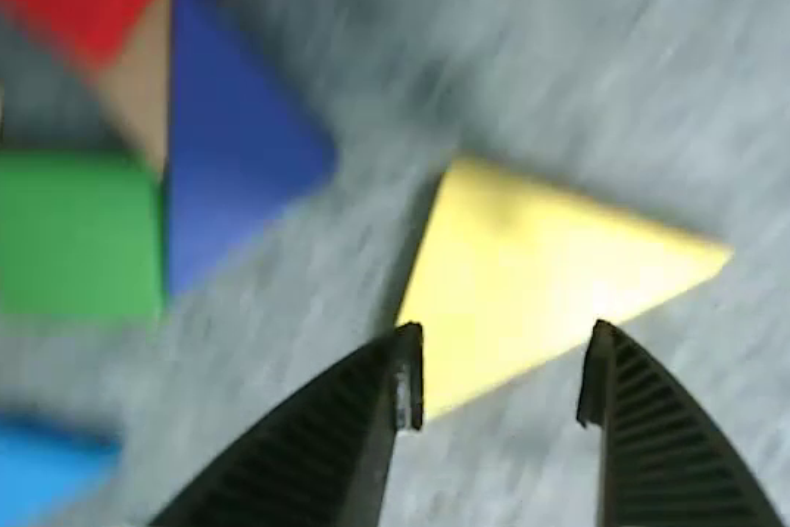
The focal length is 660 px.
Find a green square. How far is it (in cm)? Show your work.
Pixel: (71, 218)
Endpoints: (73, 155), (73, 317)
Size in the image = 317 − 155 = 162 px
Real size ≈ 3.7 cm
Distance from the camera = focal length × real size ÷ size in the image = 660 × 3.7 ÷ 162 = 15.1 cm
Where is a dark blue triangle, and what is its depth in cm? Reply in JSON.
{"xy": [250, 152], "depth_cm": 14.3}
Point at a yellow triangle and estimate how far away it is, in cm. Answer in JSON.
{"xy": [521, 262], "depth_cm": 15.7}
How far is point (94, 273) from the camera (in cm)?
14.9
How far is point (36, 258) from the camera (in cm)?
14.7
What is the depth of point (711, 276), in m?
0.167
